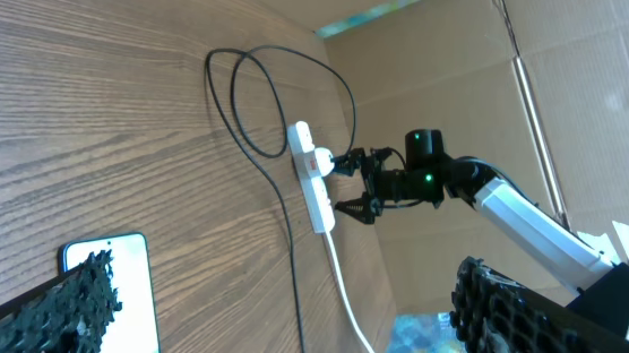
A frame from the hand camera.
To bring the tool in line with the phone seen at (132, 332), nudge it left.
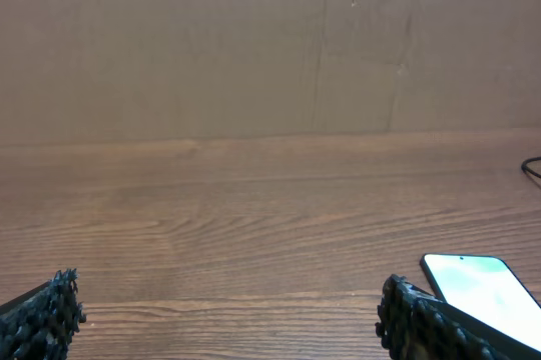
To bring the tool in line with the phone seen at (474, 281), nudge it right.
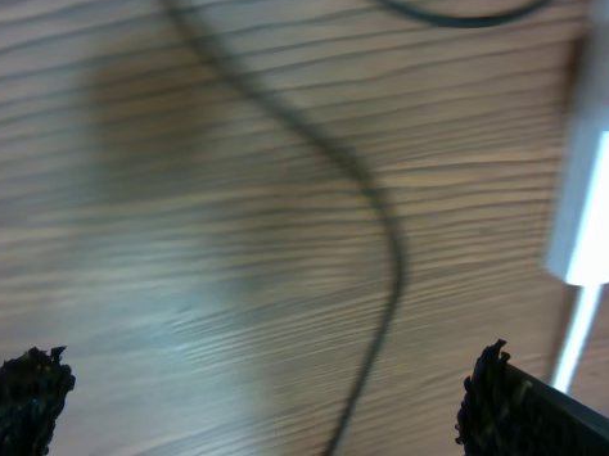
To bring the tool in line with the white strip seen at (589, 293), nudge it right.
